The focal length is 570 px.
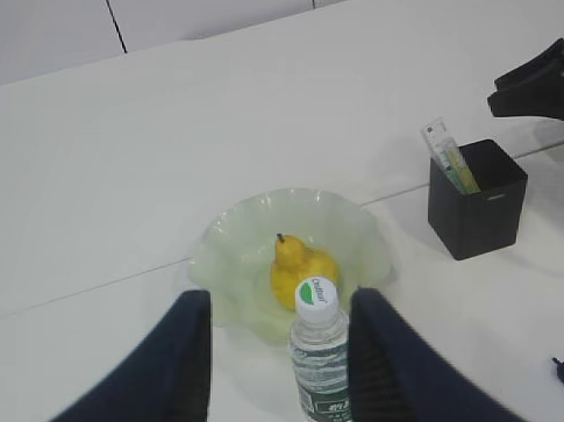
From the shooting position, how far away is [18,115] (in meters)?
1.022

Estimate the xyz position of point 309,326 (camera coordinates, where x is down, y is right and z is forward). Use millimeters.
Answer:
(86, 21, 435)

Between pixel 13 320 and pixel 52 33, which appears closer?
pixel 13 320

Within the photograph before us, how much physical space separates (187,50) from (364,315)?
1.079m

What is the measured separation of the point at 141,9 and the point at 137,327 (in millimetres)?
692

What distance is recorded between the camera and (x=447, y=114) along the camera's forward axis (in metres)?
0.854

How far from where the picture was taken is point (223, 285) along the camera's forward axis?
64.8 centimetres

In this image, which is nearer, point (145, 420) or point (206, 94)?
point (145, 420)

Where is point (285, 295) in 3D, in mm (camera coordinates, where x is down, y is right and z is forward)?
(89, 4, 609)

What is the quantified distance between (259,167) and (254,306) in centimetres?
24.8

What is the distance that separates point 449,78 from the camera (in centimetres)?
92.2

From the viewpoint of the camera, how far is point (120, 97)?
1023 millimetres

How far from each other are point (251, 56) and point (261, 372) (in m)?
0.658

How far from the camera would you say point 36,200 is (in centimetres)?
84.2

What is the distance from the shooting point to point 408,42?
3.342ft

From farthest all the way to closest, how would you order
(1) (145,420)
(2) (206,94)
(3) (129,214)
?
(2) (206,94) > (3) (129,214) > (1) (145,420)

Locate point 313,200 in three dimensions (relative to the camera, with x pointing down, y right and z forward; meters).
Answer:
(-0.013, 0.038, 0.697)

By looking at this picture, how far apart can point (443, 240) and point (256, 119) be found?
1.244 feet

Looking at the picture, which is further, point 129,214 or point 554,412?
point 129,214

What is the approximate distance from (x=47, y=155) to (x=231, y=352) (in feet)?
1.679

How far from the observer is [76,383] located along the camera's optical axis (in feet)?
2.002

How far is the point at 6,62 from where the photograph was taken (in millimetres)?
1083

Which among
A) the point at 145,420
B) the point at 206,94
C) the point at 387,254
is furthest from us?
the point at 206,94
